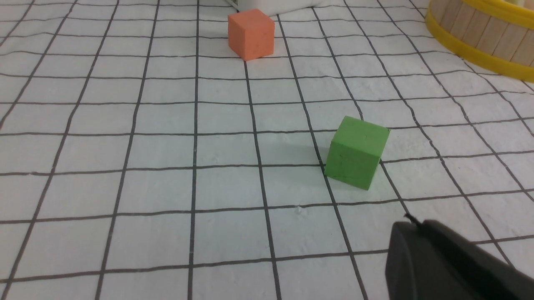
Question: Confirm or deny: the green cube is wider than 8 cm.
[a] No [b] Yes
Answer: a

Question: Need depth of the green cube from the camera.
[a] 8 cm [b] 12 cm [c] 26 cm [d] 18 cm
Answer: c

